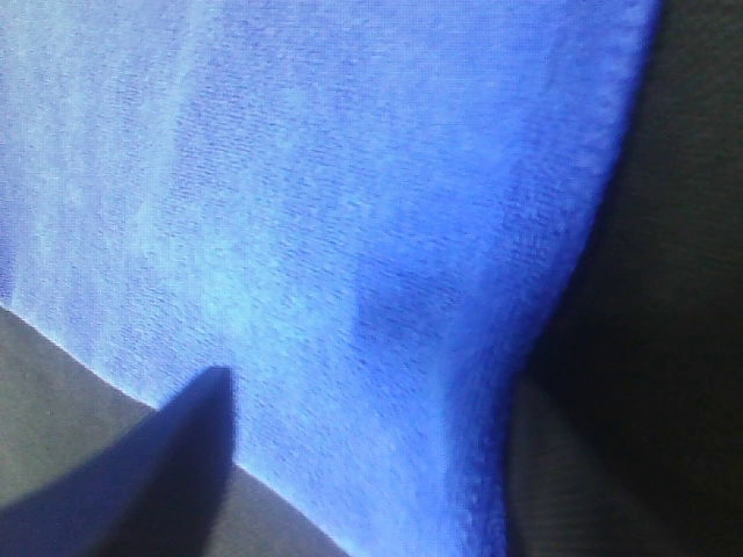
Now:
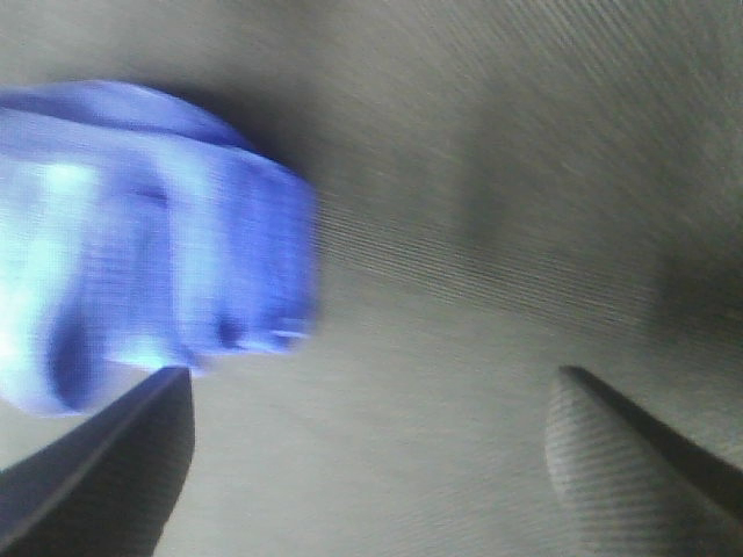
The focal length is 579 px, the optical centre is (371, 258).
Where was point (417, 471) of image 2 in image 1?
out of view
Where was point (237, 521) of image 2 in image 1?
out of view
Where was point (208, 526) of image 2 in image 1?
out of view
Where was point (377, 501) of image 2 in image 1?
out of view
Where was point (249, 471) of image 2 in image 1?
out of view
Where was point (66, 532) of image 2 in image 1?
on the gripper
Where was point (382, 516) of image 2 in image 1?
out of view
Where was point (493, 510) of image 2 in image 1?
out of view
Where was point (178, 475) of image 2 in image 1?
on the gripper
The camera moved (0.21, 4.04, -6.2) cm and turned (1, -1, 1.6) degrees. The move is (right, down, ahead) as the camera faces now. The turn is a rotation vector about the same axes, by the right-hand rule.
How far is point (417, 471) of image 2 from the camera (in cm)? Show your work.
In image 1: out of view, so can't triangulate
Depth ≈ 20.6 cm
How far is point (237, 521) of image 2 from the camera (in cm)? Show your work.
In image 1: out of view, so can't triangulate
Depth ≈ 27.6 cm
